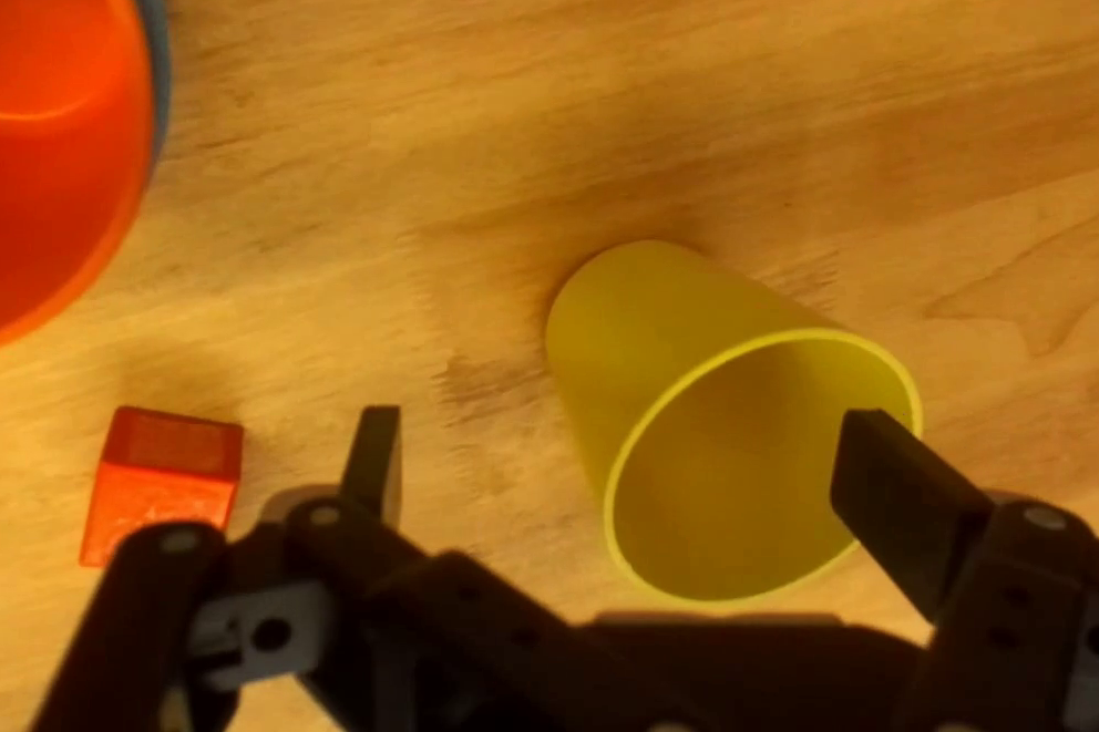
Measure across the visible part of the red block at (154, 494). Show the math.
Actual size ~ 3.6 cm
Endpoints: (94, 484), (231, 508)
Apparent size = sqrt((231 - 94)**2 + (508 - 484)**2) = 139 px
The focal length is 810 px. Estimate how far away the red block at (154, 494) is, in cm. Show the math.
Distance from the camera = focal length * actual size / apparent size = 810 * 3.6 / 139 = 21.0 cm
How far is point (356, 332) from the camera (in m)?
0.24
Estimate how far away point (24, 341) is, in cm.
22.2
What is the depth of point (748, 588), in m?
0.20
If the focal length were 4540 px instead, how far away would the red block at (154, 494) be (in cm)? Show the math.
Distance from the camera = focal length * actual size / apparent size = 4540 * 3.6 / 139 = 117.6 cm
